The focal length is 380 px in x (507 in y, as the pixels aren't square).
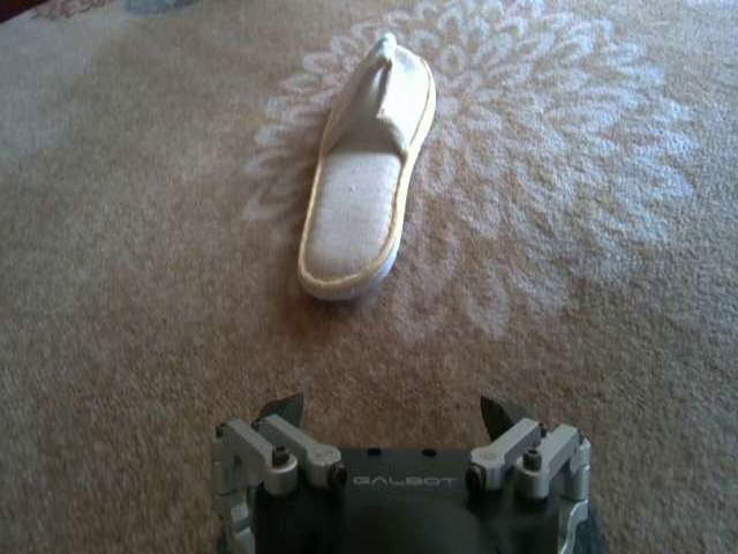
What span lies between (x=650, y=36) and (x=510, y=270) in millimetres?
309

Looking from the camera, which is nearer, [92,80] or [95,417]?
[95,417]

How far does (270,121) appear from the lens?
434 mm

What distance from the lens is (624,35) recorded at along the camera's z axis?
0.413m

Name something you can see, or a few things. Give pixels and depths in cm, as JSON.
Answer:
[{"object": "slipper", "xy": [363, 196], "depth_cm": 30.9}]

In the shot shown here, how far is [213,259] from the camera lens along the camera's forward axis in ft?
1.064

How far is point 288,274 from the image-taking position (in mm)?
302

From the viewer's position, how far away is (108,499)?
22.6 centimetres

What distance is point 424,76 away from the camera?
15.46 inches

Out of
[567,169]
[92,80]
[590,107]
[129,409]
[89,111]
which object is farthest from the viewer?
[92,80]

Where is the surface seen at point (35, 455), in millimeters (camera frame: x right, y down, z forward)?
(-226, 88, 250)

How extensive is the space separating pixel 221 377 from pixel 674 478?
0.266 m

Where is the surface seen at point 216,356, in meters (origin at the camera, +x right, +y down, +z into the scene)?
(-0.113, 0.041, 0.269)

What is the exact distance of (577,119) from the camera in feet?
1.143

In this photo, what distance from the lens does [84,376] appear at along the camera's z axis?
27.8 cm

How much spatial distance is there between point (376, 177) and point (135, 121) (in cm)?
36.4

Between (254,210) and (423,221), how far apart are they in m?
0.159

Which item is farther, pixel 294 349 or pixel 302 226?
pixel 302 226
